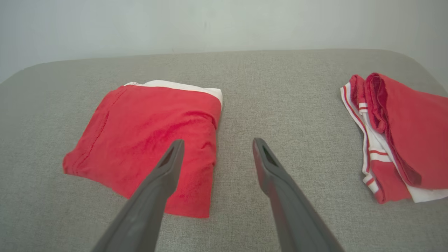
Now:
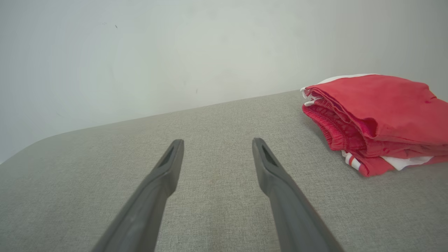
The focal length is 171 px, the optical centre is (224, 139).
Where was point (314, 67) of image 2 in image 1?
[358, 17]
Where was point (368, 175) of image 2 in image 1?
[382, 202]
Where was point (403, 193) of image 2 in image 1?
[407, 226]
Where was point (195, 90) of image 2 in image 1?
[203, 23]
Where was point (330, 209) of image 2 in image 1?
[333, 229]
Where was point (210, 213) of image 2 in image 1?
[214, 211]
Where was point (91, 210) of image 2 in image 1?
[93, 185]
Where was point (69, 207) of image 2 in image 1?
[69, 176]
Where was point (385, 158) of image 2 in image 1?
[408, 186]
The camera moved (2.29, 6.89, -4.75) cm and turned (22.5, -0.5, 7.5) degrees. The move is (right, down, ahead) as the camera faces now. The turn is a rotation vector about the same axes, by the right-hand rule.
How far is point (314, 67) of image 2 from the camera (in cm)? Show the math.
In image 1: (358, 17)
Lens distortion: too large to triangulate
Depth: about 58.1 cm
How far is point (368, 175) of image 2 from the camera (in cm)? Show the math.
In image 1: (382, 202)
Lens distortion: too large to triangulate
Depth: about 19.0 cm
